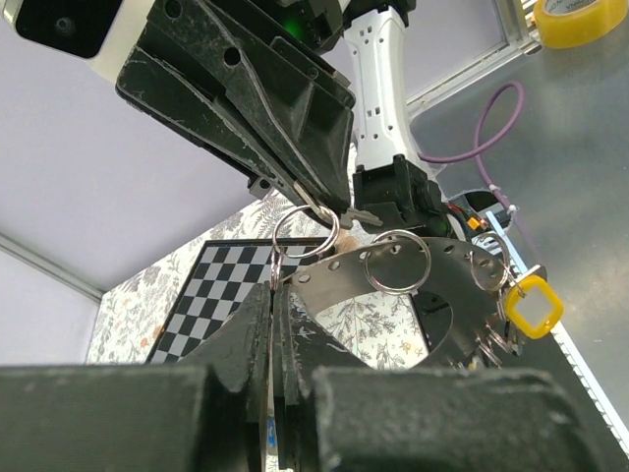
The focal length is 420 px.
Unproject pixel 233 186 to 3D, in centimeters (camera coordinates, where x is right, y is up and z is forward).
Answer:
(-16.9, 10.2, 86.2)

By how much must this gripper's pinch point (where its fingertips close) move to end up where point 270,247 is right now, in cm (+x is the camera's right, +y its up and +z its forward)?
(-6.3, 0.1, 57.0)

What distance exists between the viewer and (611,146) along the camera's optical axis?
0.51 meters

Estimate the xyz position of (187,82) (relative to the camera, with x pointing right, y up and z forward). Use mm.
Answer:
(-57, 68, 184)

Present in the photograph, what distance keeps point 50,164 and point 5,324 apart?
33.6 cm

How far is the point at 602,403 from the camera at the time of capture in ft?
1.25

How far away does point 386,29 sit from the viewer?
490mm

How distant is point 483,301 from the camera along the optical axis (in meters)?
0.15

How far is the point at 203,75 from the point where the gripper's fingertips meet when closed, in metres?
0.10

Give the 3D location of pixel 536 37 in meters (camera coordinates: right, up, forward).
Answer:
(0.342, 0.308, 0.680)

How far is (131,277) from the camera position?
0.98 m

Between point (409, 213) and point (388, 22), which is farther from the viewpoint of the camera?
point (388, 22)

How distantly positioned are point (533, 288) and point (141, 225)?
0.88 metres

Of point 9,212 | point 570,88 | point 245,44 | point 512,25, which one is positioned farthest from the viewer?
point 9,212

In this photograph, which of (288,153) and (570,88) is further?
(570,88)

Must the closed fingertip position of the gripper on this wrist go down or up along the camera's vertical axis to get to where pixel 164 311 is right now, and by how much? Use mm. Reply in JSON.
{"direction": "down", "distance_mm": 130}

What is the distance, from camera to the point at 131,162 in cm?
78.8

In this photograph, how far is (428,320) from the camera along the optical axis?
1.679 feet

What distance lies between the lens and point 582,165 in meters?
0.52

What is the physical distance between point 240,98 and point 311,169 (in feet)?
0.14

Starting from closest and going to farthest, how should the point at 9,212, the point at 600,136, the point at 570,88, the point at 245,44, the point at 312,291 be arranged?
the point at 312,291
the point at 245,44
the point at 600,136
the point at 570,88
the point at 9,212

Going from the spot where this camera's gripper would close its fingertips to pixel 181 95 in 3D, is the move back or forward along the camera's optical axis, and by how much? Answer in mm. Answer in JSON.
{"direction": "forward", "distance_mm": 36}

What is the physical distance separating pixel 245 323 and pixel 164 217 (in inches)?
33.53

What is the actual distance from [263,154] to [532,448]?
0.496ft

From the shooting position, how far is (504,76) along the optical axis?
0.68 m

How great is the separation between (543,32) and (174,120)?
666mm
